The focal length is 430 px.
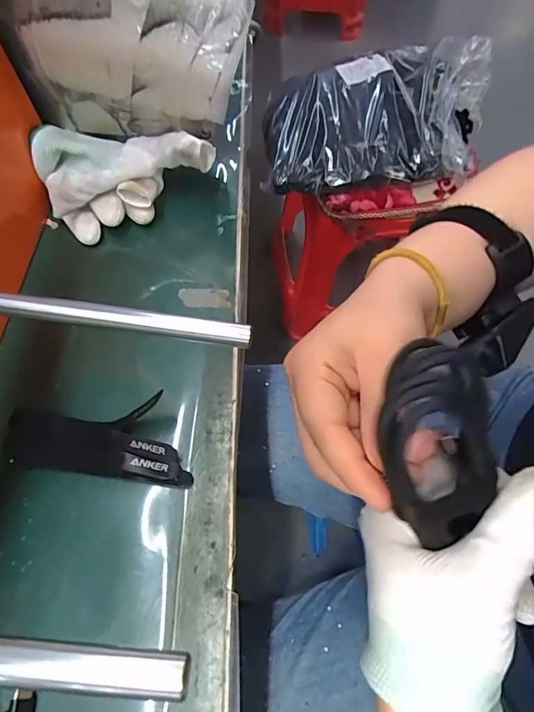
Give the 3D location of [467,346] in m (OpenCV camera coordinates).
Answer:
(0.135, -0.006, 0.291)

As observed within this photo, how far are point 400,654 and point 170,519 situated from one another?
13.6 centimetres

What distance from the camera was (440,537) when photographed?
0.171 m

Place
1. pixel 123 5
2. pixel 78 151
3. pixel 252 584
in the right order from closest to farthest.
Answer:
pixel 123 5 → pixel 78 151 → pixel 252 584

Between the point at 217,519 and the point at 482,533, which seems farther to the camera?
the point at 217,519

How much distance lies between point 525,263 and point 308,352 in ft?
0.569

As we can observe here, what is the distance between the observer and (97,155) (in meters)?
0.296

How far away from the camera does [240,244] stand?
1.038 feet

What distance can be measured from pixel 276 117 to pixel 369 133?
15.5cm

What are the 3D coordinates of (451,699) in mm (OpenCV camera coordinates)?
(67, 124, 156)

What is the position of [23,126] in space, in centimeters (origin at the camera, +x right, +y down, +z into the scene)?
(-16.3, -15.4, 29.0)

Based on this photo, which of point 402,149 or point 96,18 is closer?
point 96,18

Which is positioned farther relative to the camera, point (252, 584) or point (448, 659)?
point (252, 584)

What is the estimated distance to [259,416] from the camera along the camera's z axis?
0.480 meters

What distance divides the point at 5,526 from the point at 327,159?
62.9 cm

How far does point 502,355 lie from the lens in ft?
0.913

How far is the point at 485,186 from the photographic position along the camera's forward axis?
12.07 inches

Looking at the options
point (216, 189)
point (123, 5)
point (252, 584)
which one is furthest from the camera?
point (252, 584)

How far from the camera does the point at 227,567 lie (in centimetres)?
23.5

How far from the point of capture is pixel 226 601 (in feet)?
0.753

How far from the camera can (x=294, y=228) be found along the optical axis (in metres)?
1.226

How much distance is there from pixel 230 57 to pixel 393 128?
535 mm
